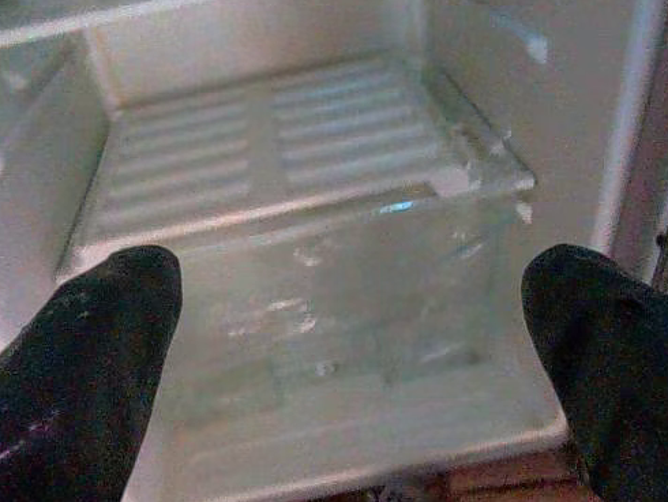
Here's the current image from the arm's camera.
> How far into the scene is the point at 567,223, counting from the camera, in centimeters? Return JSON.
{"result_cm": 38.4}
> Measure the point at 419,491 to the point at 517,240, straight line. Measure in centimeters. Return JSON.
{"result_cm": 42.0}
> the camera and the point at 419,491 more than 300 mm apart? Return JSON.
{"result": true}
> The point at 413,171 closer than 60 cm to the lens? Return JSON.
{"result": true}
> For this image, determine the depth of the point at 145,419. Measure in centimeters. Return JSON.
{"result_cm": 8.4}
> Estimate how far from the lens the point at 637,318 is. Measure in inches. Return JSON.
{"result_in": 2.9}
